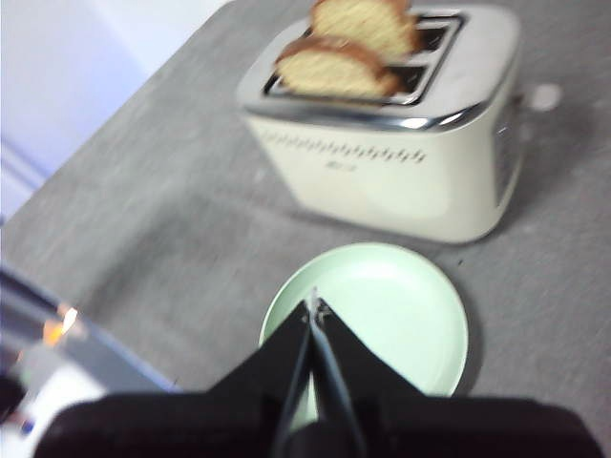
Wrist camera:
Point to the plate, then give the depth in centimeters. (400,316), 42.4 centimetres
Can you measure the point at (144,223) to the bread at (335,68)? Roughly 42.5 centimetres.
Which is nearer in depth, the table at (163,201) or the point at (239,428)? I'd say the point at (239,428).
What's the z-distance of the toaster at (400,173) from the camera? Roughly 36.9 centimetres from the viewpoint.
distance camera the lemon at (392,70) I don't see a lemon.
